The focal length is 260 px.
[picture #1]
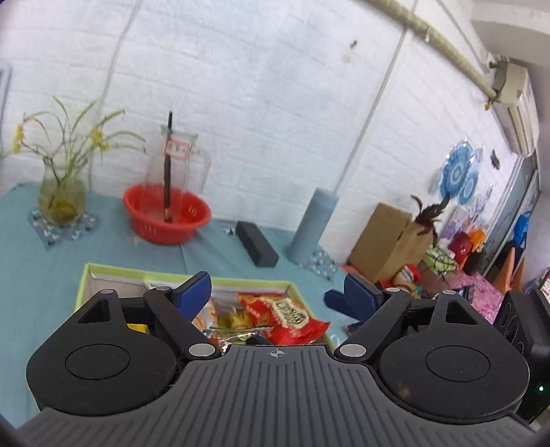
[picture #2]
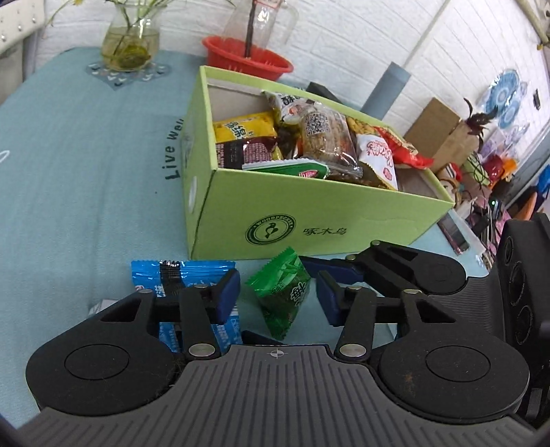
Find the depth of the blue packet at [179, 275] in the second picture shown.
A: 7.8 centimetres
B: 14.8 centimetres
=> B: 14.8 centimetres
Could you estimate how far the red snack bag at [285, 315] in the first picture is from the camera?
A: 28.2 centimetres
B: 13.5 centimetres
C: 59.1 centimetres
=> A: 28.2 centimetres
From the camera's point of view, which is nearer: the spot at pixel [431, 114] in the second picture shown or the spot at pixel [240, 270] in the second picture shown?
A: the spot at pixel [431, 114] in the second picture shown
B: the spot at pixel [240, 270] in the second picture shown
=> B: the spot at pixel [240, 270] in the second picture shown
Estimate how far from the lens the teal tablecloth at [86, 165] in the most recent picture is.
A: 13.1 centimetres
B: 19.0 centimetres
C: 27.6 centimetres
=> B: 19.0 centimetres
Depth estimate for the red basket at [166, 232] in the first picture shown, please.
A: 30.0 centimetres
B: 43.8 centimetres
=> B: 43.8 centimetres
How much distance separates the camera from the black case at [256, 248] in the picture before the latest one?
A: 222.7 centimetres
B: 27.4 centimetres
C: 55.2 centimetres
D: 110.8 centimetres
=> C: 55.2 centimetres
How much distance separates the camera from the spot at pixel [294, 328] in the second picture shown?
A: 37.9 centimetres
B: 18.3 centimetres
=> B: 18.3 centimetres
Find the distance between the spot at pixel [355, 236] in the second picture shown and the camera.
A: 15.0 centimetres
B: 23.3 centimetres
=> B: 23.3 centimetres
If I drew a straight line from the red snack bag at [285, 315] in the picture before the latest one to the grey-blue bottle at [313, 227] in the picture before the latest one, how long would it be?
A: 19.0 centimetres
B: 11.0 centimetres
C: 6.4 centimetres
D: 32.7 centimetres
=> D: 32.7 centimetres
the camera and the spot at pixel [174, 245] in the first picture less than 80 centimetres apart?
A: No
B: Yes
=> B: Yes
